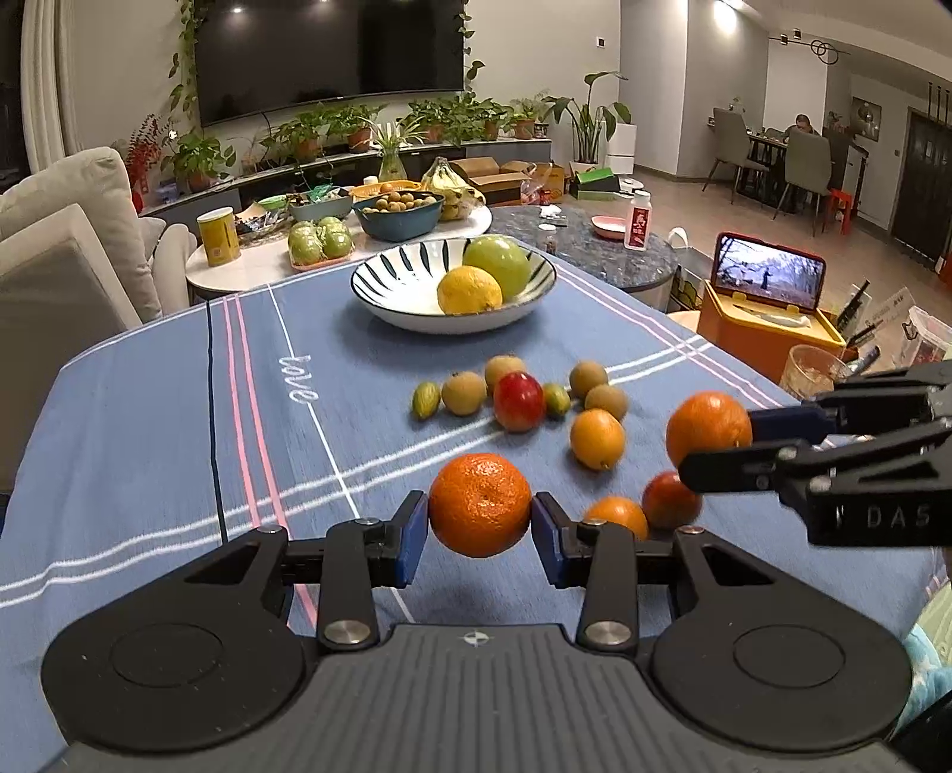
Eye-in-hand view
[request] How wide is the lemon near (467, 291) from the gripper's point of view?
[A] 10.5 centimetres
[B] 4.9 centimetres
[reply] [B]
[request] Camera distance of the smaller orange near (596, 439)?
[A] 14.4 centimetres
[B] 9.0 centimetres
[C] 23.1 centimetres
[D] 5.6 centimetres
[reply] [C]
[request] To pick up the smaller orange near (596, 439), how wide is it across?
[A] 3.0 centimetres
[B] 1.0 centimetres
[C] 1.7 centimetres
[reply] [A]
[request] How much distance separates the camera from the green apple near (494, 253)?
[A] 79.3 centimetres
[B] 36.1 centimetres
[C] 382.3 centimetres
[D] 174.1 centimetres
[reply] [B]
[request] distance camera the striped bowl near (394, 283)
[A] 23.0 centimetres
[B] 42.0 centimetres
[reply] [B]
